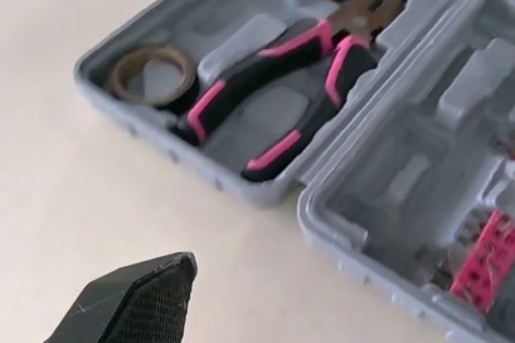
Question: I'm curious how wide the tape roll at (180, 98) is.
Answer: Close to 0.042 metres.

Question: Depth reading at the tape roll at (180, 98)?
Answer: It's 0.237 metres away.

